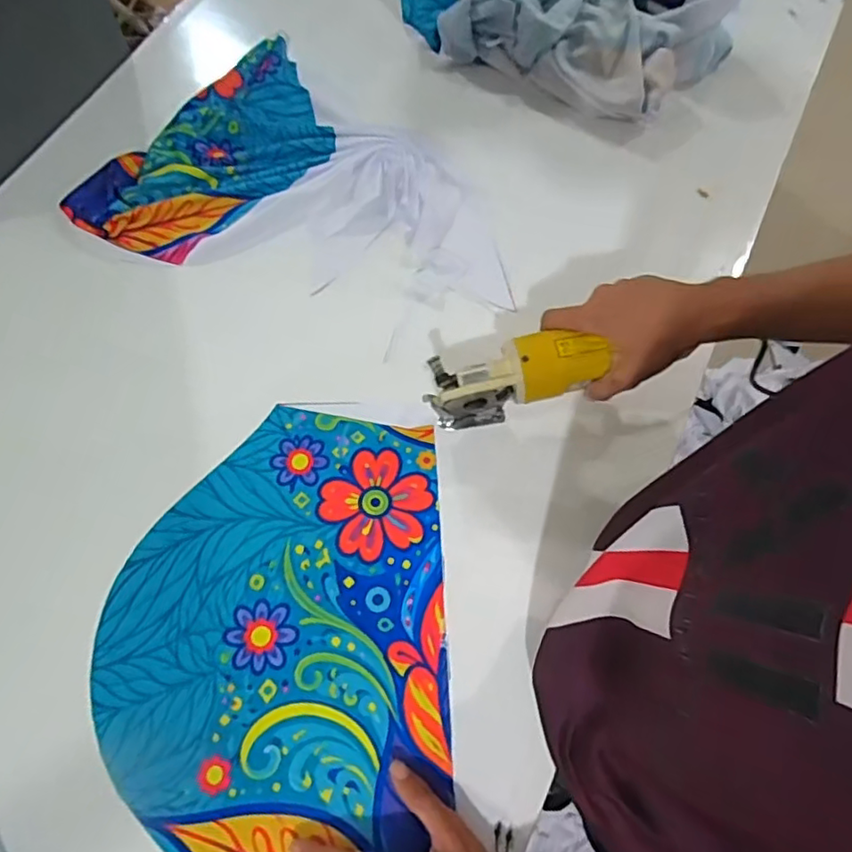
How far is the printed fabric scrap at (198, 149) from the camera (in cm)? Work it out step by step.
Endpoints: (85, 231), (296, 63)
Actual size: about 31.7 cm
Size in pixels = sqrt((296 - 85)^2 + (231 - 63)^2) = 270 px
Focal length: about 590 px
Distance from the camera = focal length * actual size / size in pixels = 590 * 31.7 / 270 = 69.3 cm
